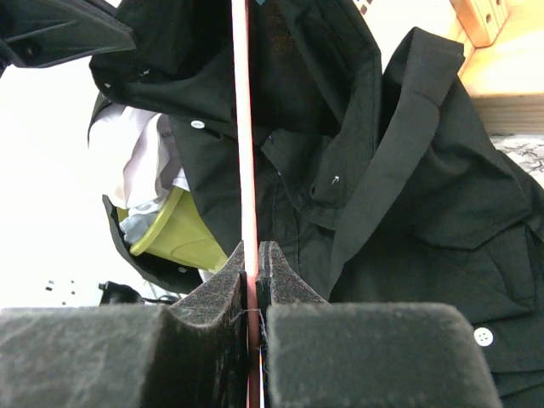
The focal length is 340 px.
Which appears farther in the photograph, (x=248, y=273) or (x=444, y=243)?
(x=444, y=243)

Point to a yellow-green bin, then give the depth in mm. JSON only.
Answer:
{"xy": [174, 234], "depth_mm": 370}

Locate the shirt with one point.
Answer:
(391, 212)

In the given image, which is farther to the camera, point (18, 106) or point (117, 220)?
point (18, 106)

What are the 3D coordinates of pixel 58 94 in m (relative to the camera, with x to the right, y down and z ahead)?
(-0.419, -0.216, 0.644)

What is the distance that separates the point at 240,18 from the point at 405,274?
0.224 m

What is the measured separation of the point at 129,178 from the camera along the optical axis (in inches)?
12.60

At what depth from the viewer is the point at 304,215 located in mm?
341

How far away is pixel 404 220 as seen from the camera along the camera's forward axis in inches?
10.75

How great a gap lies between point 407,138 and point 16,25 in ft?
0.857

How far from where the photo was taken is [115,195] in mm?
312

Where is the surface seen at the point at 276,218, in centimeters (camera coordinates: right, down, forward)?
(0.3, 1.4, 36.4)

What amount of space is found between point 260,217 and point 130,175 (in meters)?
0.136

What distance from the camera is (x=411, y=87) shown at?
208mm

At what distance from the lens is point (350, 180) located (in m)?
0.280

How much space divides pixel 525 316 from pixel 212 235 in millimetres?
295

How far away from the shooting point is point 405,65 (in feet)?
0.736

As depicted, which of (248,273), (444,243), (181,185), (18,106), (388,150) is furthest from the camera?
(18,106)

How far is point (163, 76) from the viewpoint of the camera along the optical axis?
0.895 ft

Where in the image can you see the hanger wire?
[244, 127]
